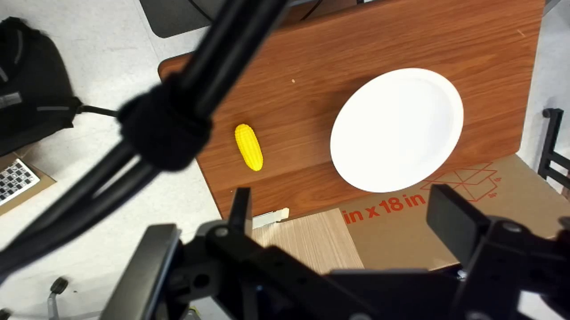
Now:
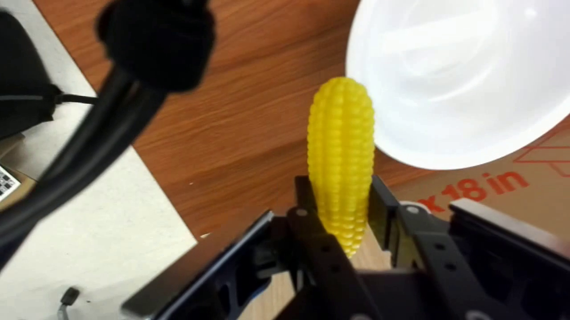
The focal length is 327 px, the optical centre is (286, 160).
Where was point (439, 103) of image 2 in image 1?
[378, 155]
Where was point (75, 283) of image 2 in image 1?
[65, 273]
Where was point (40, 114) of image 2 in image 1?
[64, 121]
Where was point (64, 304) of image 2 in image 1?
[53, 292]
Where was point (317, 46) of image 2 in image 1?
[314, 120]
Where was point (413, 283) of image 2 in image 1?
on the gripper
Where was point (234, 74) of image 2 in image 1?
[266, 132]
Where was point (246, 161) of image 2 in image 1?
[265, 180]
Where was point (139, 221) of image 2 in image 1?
[133, 218]
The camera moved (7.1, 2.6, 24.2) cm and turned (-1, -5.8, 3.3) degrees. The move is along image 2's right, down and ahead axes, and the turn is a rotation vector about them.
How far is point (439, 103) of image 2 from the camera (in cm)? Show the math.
In image 1: (378, 155)
Lens distortion: small
With the camera's turn undone = (378, 155) rotated by (1, 5.8, -3.3) degrees = (414, 143)
Shift in y = 143 − 103 = 40 px
Pixels from centre = 143 − 160 = -17 px
Depth = (focal length × move down − pixels from centre × move ahead) / shift = (327 × 2.6 − (-17) × 24.2) / 40 = (850.2 − (-411.4)) / 40 = 1261.6 / 40 = 31.5 cm
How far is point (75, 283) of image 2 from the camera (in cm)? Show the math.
In image 1: (65, 273)
Lens distortion: small
With the camera's turn undone = (65, 273) rotated by (1, 5.8, -3.3) degrees = (117, 271)
Shift in x = 117 − 75 = 42 px
Pixels from centre = 117 − 286 = -169 px
Depth = (focal length × move right − pixels from centre × move ahead) / shift = (327 × 7.1 − (-169) × 24.2) / 42 = (2321.7 − (-4089.8)) / 42 = 6411.5 / 42 = 152.7 cm
